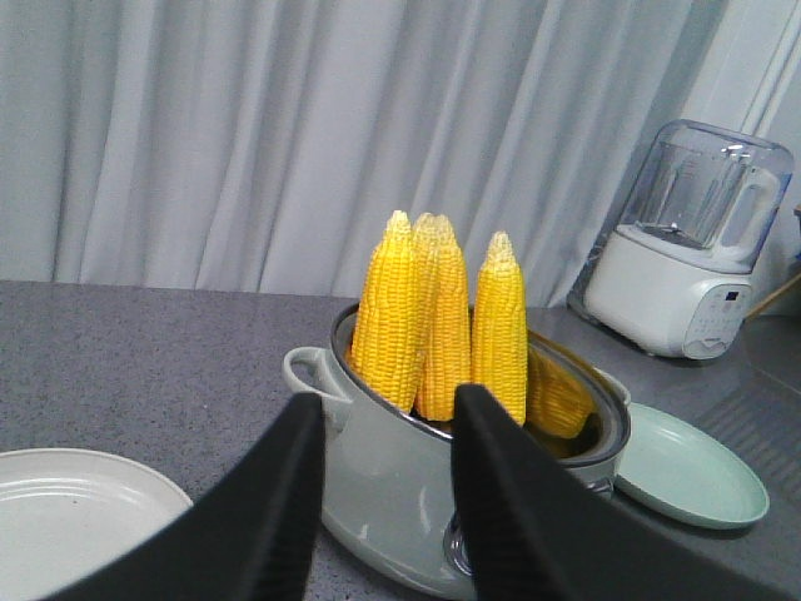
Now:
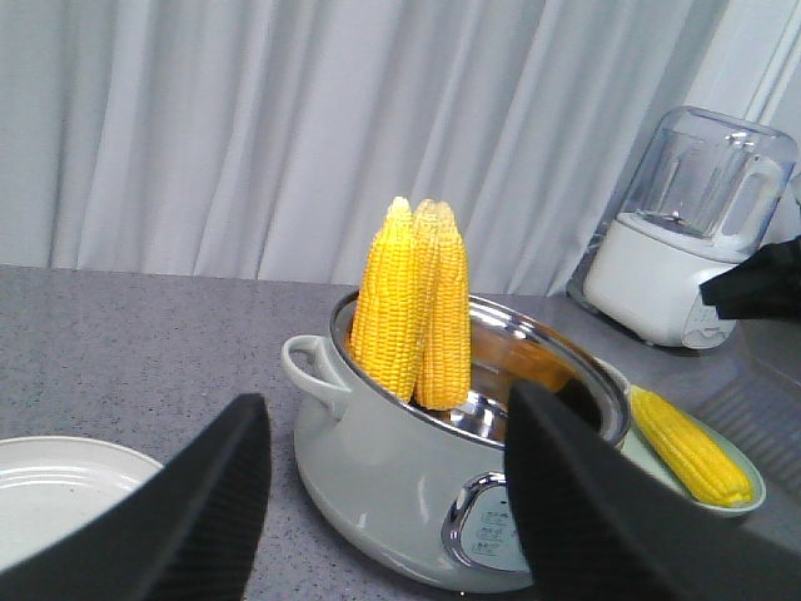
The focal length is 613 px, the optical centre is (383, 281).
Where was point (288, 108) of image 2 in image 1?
[289, 123]
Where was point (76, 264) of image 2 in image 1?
[80, 278]
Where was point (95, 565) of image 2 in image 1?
on the gripper
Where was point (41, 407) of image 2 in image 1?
[45, 420]
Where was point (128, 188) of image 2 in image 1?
[131, 202]
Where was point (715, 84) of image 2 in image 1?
[711, 96]
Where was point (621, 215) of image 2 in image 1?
[620, 227]
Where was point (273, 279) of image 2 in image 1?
[274, 292]
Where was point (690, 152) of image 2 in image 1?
[687, 164]
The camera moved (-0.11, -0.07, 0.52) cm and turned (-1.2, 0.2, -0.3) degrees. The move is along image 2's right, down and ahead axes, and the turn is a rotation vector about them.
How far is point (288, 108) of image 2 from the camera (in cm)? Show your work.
Match in image 1: (289, 123)
Lens distortion: small
Without the rotation = (289, 123) rotated by (1.2, -0.2, 0.3) degrees = (287, 109)
Parallax in x = 287 - 288 = -1 px, too small to triangulate
Depth by eye ≈ 75.1 cm
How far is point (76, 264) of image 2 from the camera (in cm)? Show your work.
Match in image 1: (80, 278)
Lens distortion: small
Without the rotation = (80, 278) rotated by (1.2, -0.2, 0.3) degrees = (77, 264)
Parallax in x = 77 - 76 = 1 px, too small to triangulate
Depth by eye ≈ 71.6 cm
